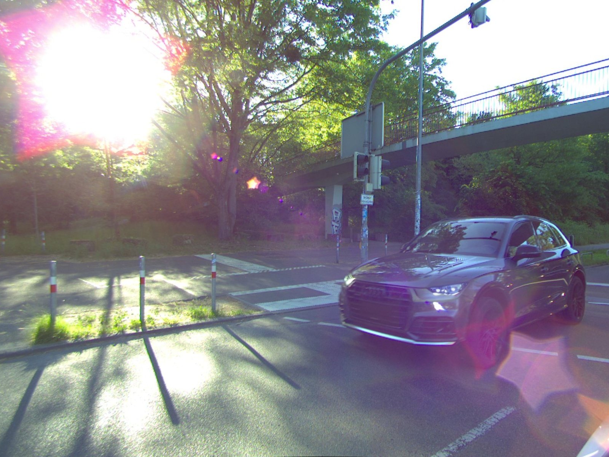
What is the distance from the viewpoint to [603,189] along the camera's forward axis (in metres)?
33.3

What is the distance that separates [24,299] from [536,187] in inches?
917

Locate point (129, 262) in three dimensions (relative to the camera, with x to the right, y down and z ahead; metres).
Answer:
(-5.61, 1.05, 12.43)

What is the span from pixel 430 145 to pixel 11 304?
695 inches

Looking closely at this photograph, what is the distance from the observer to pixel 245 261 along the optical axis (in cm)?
1281

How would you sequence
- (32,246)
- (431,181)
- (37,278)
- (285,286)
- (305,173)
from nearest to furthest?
(285,286)
(37,278)
(32,246)
(305,173)
(431,181)

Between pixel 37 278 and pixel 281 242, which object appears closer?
pixel 37 278

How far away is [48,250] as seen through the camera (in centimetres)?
1471

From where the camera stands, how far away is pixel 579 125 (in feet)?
47.3

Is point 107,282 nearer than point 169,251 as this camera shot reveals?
Yes

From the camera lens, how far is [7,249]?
14.1m

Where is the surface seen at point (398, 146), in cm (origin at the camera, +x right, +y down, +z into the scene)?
(505, -424, 1997)

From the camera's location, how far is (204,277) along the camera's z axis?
9668 millimetres

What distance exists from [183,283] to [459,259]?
652 cm

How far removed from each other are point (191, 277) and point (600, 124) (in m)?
16.0

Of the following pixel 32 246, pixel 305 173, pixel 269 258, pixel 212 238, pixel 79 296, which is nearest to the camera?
pixel 79 296

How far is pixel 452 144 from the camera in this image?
18.4 meters

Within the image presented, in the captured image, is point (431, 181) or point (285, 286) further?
point (431, 181)

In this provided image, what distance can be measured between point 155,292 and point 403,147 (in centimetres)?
1541

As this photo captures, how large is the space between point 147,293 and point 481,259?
21.1 feet

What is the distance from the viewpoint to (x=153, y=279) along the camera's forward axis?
9.41 metres

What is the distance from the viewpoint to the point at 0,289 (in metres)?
8.08

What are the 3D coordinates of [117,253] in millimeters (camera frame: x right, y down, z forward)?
(-6787, 851, 14036)
